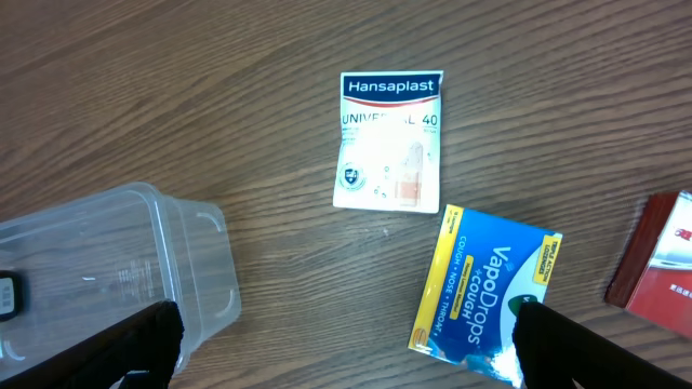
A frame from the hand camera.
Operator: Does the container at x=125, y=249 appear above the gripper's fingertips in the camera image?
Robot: yes
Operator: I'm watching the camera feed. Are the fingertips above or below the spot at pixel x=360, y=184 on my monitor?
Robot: below
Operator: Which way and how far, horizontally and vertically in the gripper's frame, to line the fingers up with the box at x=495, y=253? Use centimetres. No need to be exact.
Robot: right: 11; down: 7
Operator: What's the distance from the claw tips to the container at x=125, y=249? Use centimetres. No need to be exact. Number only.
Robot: 34
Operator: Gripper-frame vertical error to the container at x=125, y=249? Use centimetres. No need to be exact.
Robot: down: 13
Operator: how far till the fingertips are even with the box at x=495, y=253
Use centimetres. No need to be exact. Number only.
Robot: 14
